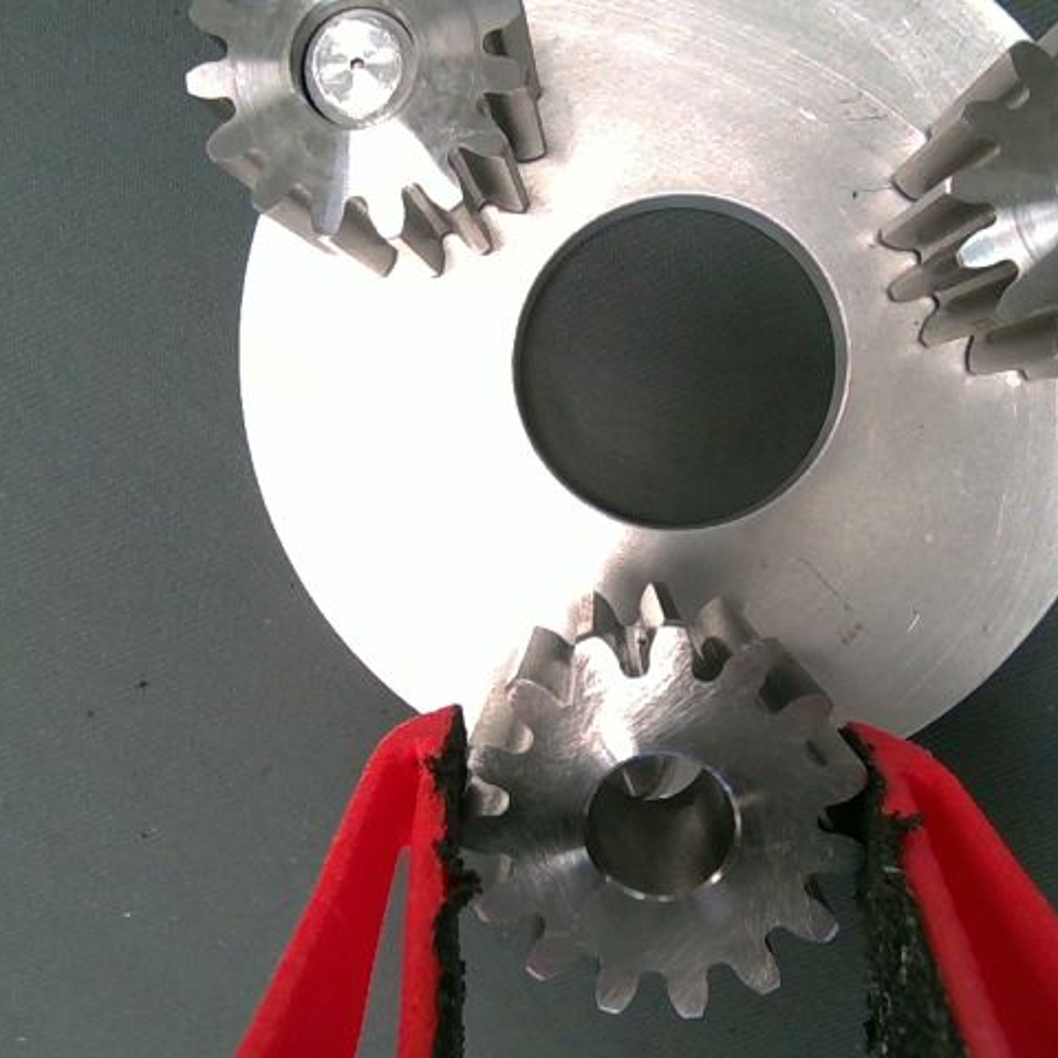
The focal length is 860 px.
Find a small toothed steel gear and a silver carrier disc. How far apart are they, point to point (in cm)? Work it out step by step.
Small toothed steel gear: at (649, 825), depth ≈ 9.2 cm
Silver carrier disc: at (937, 516), depth ≈ 13.0 cm
Difference across the image ≈ 5.9 cm
Depth difference = 13.0 − 9.2 = 3.8 cm
Straight-line distance = √(difference across the image² + depth difference²) = √(5.9² + 3.8²) = 7.0 cm
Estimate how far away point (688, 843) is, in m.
0.09
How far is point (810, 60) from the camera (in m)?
0.12
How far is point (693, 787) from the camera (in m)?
0.09
